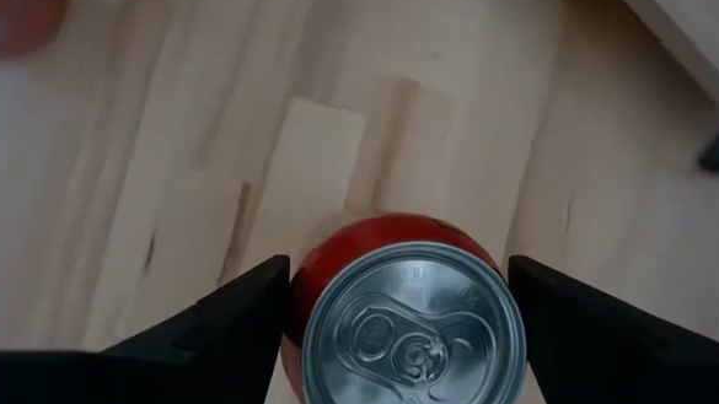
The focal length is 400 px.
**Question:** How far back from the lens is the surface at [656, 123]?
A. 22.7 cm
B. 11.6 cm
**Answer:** A

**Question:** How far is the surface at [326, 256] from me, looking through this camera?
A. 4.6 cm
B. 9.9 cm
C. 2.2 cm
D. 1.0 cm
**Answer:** B

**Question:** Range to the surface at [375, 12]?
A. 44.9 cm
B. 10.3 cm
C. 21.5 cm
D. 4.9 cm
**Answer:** C

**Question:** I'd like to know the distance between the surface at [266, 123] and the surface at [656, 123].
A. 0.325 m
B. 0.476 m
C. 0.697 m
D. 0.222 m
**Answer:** D

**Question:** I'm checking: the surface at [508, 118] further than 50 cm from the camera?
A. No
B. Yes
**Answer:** A

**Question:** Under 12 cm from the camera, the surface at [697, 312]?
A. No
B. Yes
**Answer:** A

